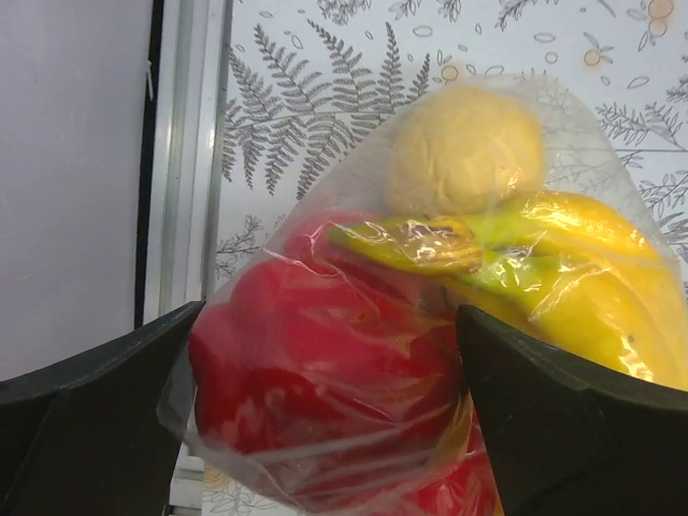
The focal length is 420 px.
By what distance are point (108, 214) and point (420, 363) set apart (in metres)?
0.214

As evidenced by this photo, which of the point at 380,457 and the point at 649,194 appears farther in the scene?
the point at 649,194

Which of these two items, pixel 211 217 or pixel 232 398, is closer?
pixel 232 398

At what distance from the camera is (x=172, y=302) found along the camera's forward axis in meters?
0.288

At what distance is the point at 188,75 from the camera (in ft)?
0.855

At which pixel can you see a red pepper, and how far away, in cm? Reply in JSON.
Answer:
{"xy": [312, 355], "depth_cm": 11.6}

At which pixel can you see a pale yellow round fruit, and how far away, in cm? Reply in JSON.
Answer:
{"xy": [462, 145], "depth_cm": 18.3}

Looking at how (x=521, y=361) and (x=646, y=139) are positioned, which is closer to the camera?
(x=521, y=361)

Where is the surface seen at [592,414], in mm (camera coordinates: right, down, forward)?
(44, 26, 71)

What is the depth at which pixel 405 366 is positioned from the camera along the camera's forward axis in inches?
4.81

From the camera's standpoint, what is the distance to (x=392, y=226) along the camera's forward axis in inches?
5.46

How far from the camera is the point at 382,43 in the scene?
23.2 cm

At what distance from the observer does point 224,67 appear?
24.1cm

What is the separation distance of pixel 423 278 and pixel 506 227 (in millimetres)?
38

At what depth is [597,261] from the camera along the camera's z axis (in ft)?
0.469

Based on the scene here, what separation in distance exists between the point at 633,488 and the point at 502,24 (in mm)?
238

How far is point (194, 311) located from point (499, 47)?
213 mm

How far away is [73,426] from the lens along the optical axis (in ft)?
0.240

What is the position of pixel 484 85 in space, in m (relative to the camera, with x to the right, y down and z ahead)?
(0.083, -0.098, 0.234)

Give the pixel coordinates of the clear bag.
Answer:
[355,215]
